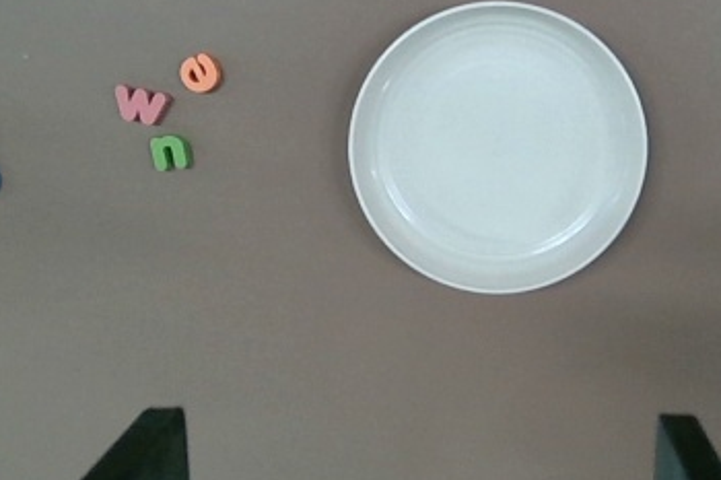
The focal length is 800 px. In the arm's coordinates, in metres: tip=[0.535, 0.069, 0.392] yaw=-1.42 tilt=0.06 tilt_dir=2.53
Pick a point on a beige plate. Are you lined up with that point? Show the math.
Beige plate: at (501, 149)
Going straight down, the gripper lands at: (483, 137)
Error right in the picture ≈ 0.013 m
Error up in the picture ≈ -0.008 m
Picture right, in the arm's axes = (cos(yaw), sin(yaw)) = (cos(-1.42), sin(-1.42)) = (0.150, -0.989)
Picture up, in the arm's axes = (-sin(yaw), cos(yaw)) = (0.989, 0.150)
Move = error right × picture right + error up × picture up = 0.013 × (0.150, -0.989) + (-0.008) × (0.989, 0.150) = (-0.006, -0.014) m
New position = tip + move = (0.535, 0.069) + (-0.006, -0.014) = (0.529, 0.055) m
Length of the move = √((-0.006)² + (-0.014)²) = 0.015 m
Lined up (within 0.02 m)? 0.015 < 0.02, so yes
